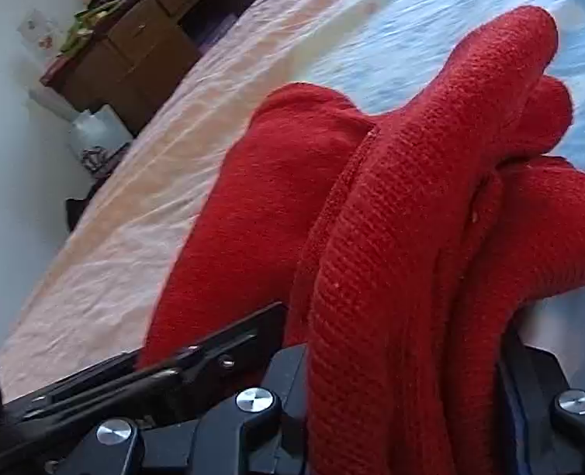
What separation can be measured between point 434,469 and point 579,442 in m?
0.03

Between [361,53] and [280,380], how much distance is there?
339 millimetres

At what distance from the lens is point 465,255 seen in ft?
0.31

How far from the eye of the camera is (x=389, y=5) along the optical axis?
0.41 metres

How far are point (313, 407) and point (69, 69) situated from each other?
196.4cm

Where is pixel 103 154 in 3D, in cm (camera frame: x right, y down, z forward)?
(-81.4, -31.9, 189.0)

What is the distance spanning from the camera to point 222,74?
0.53m

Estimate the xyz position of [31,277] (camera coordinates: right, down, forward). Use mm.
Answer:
(-1100, 189, 1767)

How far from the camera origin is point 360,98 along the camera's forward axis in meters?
0.33

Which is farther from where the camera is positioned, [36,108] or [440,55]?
[36,108]

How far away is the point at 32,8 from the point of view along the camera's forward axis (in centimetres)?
172.5

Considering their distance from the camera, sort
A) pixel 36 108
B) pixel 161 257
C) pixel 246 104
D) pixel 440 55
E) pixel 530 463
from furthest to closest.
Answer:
pixel 36 108, pixel 246 104, pixel 161 257, pixel 440 55, pixel 530 463

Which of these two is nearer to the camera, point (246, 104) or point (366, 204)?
point (366, 204)

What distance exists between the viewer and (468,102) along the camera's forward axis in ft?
0.29

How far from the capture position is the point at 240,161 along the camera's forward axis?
207mm

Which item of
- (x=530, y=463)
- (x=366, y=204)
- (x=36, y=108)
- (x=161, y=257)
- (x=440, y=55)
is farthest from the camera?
(x=36, y=108)

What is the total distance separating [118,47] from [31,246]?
0.87m

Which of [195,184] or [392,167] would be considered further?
[195,184]

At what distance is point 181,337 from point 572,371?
0.445 feet

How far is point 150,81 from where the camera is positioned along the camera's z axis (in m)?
1.63

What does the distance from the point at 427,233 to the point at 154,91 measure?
1.74m

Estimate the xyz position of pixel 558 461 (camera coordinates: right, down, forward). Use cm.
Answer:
(4.0, 3.8, 6.2)

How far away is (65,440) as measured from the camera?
0.11 meters
